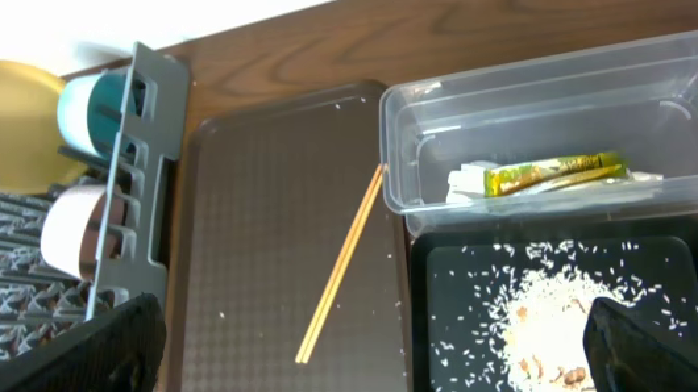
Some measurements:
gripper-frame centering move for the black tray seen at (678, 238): 28.7cm to the right; 14.5cm down
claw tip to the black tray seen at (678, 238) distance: 41.7cm
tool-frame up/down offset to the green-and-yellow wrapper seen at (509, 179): 10.9cm down
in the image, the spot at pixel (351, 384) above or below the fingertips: below
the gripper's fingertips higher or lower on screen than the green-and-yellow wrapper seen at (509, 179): lower
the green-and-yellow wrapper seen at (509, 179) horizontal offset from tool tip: 13.8cm to the right
